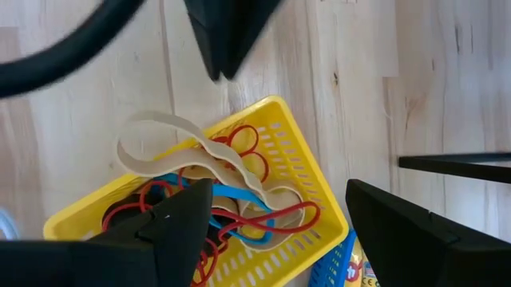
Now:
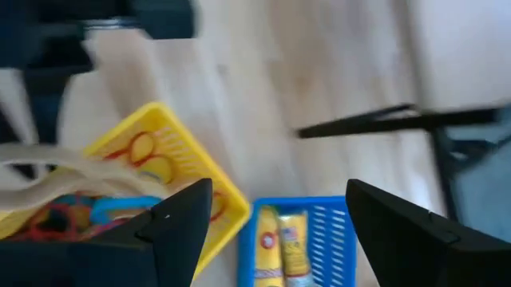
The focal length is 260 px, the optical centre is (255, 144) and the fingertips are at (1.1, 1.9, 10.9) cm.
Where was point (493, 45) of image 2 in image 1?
out of view
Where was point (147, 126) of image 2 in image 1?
[253, 120]
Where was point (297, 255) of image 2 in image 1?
out of view
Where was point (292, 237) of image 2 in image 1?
[374, 274]
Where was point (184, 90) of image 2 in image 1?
[294, 92]
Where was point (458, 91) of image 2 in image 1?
out of view
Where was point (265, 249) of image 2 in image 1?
[346, 281]
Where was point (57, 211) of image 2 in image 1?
[158, 187]
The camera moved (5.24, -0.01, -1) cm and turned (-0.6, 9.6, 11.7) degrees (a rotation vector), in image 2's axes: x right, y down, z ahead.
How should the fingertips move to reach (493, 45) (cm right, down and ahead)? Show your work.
Match in image 1: out of view, so can't triangulate
Estimated depth ≈ 19.6 cm
Right of the camera ≈ 18.1 cm
Down from the camera ≈ -7.6 cm
From the fingertips = (right, down, depth) - fingertips = (18.1, -7.6, 19.6) - (1.1, 1.9, 10.9) = (17.0, -9.5, 8.7) cm
Between the fingers? no
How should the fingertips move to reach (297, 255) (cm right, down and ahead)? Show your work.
Match in image 1: out of view, so can't triangulate
Estimated depth ≈ 25.9 cm
Right of the camera = (x - centre x) * depth / focal length = (297 - 255) * 25.9 / 260 = 4.2 cm
Down from the camera = (y - centre y) * depth / focal length = (255 - 144) * 25.9 / 260 = 11.1 cm
From the fingertips = (right, down, depth) - fingertips = (4.2, 11.1, 25.9) - (1.1, 1.9, 10.9) = (3.1, 9.2, 15.0) cm
Between the fingers? no
